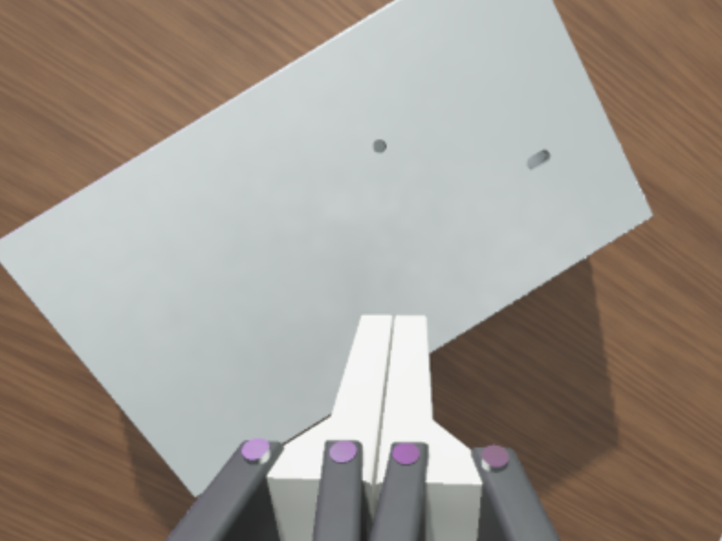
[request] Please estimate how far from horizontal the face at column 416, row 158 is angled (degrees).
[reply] around 0°
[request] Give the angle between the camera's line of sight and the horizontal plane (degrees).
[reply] around 77°
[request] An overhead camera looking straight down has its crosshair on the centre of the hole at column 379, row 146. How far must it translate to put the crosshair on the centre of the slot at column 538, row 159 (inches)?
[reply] around 1.9 inches
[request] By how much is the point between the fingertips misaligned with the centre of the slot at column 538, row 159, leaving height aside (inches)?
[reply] around 2.5 inches
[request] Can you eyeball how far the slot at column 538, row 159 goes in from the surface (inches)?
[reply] around 0.2 inches
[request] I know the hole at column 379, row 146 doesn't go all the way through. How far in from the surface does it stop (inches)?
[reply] around 0.2 inches
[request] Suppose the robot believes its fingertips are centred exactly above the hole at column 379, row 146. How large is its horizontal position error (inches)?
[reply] around 1.9 inches
